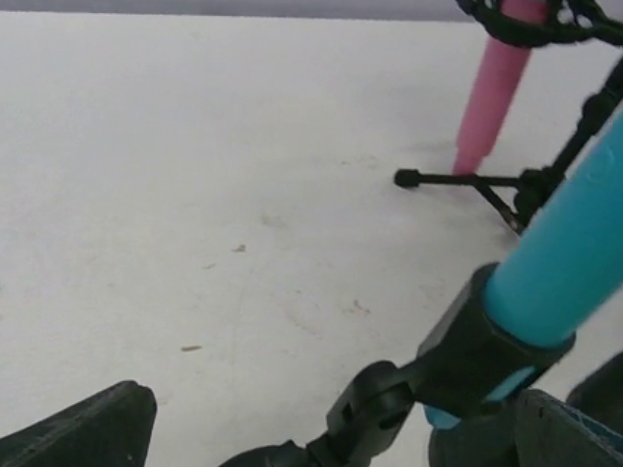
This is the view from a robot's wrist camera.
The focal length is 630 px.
the pink microphone forward separation from the jaw tips along the approach axis - 347 mm
left or right from the jaws to the pink microphone - right
